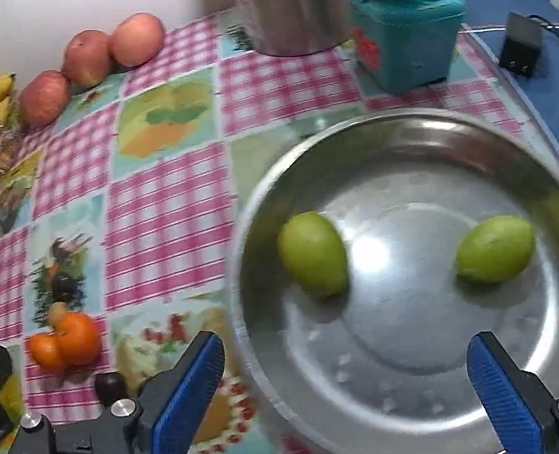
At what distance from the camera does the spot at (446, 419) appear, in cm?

16.5 cm.

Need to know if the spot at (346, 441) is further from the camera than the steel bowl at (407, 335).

No.

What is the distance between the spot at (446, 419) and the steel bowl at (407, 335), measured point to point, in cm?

5.9 cm.

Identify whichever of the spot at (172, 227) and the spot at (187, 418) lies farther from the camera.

The spot at (172, 227).

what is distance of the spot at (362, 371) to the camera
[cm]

19.2 cm.

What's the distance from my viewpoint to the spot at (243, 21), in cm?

32.2 cm.

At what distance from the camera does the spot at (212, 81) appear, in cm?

33.9 cm.

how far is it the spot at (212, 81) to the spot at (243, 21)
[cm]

7.1 cm.

